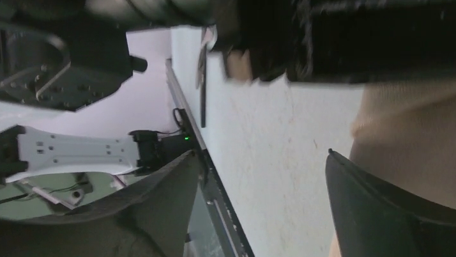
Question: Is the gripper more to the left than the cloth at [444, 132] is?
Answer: Yes

